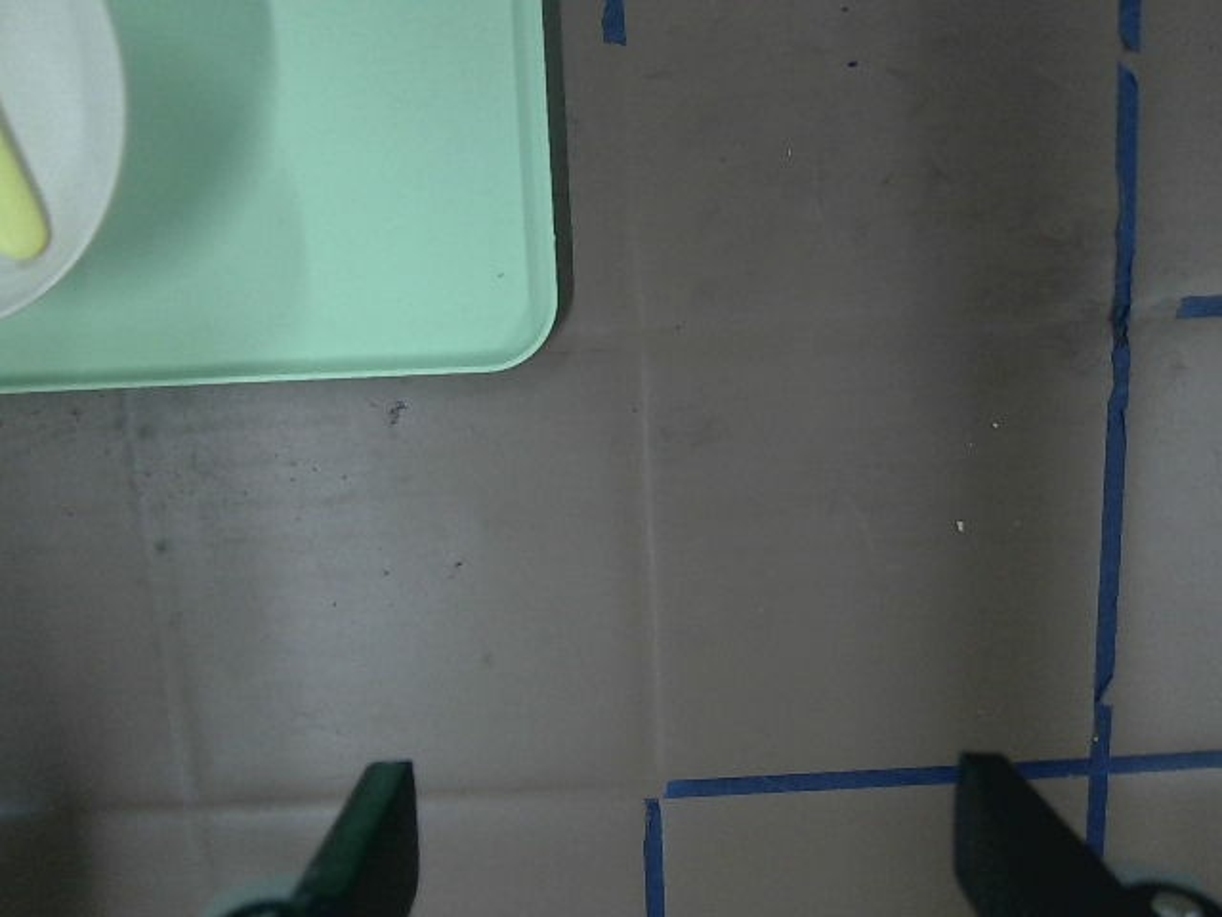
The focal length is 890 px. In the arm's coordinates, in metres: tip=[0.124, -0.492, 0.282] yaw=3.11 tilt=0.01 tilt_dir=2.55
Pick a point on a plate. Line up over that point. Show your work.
Plate: at (62, 67)
Where the gripper would land: (640, 516)
Gap right in the image ≈ -0.259 m
Gap up in the image ≈ 0.216 m
Image right, in the arm's axes = (cos(yaw), sin(yaw)) = (cos(3.11), sin(3.11)) = (-1.000, 0.032)
Image up, in the arm's axes = (-sin(yaw), cos(yaw)) = (-0.032, -1.000)
Move = gap right × image right + gap up × image up = -0.259 × (-1.000, 0.032) + 0.216 × (-0.032, -1.000) = (0.252, -0.224) m
New position = tip + move = (0.124, -0.492) + (0.252, -0.224) = (0.376, -0.716) m
Distance to move = √(0.252² + (-0.224)²) = 0.337 m
Lined up before the move (within 0.02 m)? 0.337 ≥ 0.02, so no
